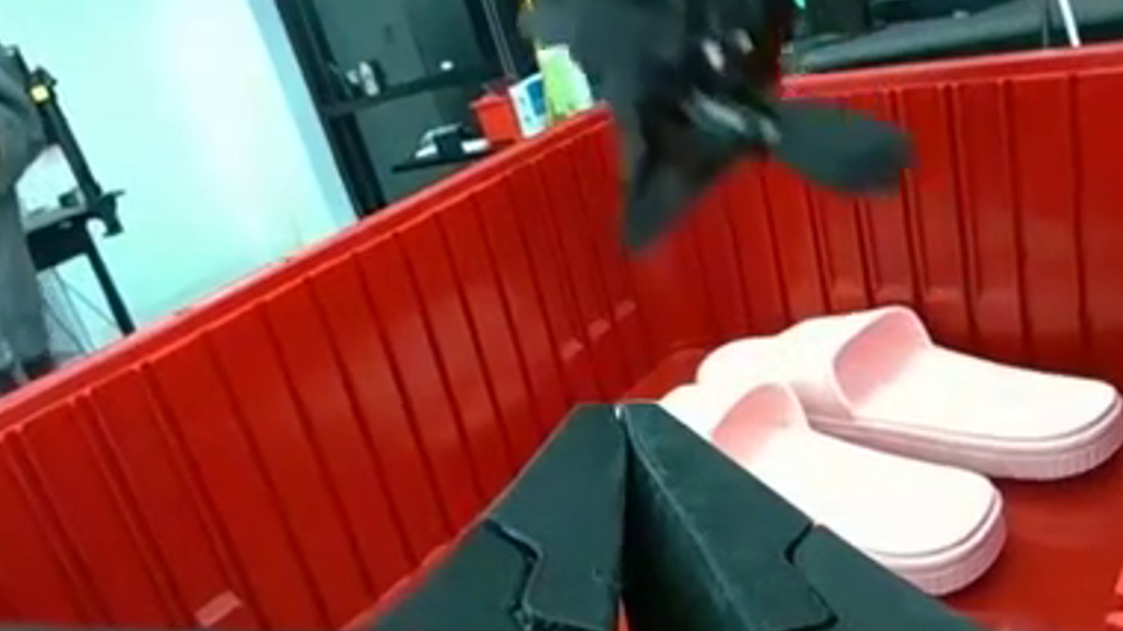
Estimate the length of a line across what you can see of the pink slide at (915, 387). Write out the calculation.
Actual span ≈ 20.8 cm
Edges: (768, 338), (1112, 453)
Span in the image = √((1112 - 768)² + (453 - 338)²) = 363 px
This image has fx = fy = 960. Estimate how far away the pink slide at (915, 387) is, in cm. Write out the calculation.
Depth = focal length × actual span / span in the image = 960 × 20.8 / 363 = 55.0 cm
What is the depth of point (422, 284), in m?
0.569
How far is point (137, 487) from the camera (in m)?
0.444
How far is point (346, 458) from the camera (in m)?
0.532
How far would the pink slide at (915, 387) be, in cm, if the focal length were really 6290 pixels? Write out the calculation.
Depth = focal length × actual span / span in the image = 6290 × 20.8 / 363 = 360.4 cm
